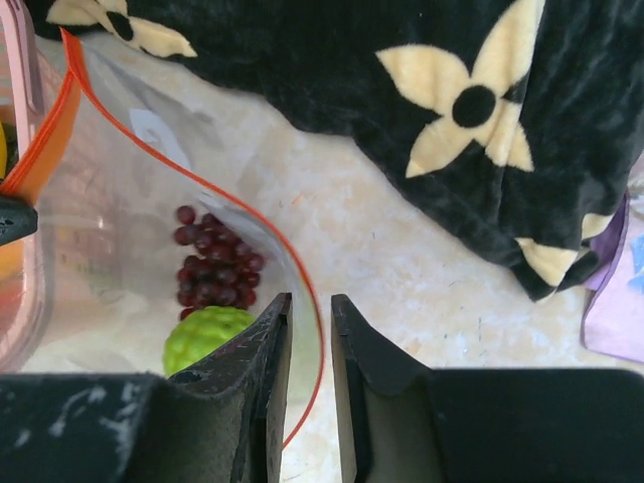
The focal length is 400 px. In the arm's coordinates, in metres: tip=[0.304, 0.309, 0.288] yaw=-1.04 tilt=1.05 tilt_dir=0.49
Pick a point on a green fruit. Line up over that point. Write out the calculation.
Green fruit: pixel (195, 346)
Spot straight below the gripper: (298, 308)
Error right in the image ≈ -0.077 m
Error up in the image ≈ -0.030 m
Image right, in the arm's axes = (cos(yaw), sin(yaw)) = (cos(-1.04), sin(-1.04)) = (0.506, -0.862)
Image up, in the arm's axes = (-sin(yaw), cos(yaw)) = (0.862, 0.506)
Move = error right × image right + error up × image up = -0.077 × (0.506, -0.862) + (-0.030) × (0.862, 0.506) = (-0.065, 0.051) m
New position = tip + move = (0.304, 0.309) + (-0.065, 0.051) = (0.239, 0.360) m
Length of the move = √((-0.065)² + 0.051²) = 0.083 m
Lined up before moving (within 0.02 m)? 0.083 ≥ 0.02, so no
